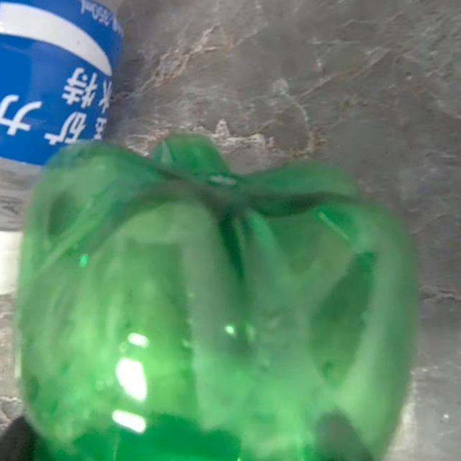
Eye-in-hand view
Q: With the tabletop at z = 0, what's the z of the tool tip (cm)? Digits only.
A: 8.6
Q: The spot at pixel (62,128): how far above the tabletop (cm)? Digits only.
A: 4.9
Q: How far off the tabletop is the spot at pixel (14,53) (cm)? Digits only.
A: 6.0
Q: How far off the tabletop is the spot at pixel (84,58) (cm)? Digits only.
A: 4.7
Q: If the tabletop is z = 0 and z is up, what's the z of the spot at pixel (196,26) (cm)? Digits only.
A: 0.0
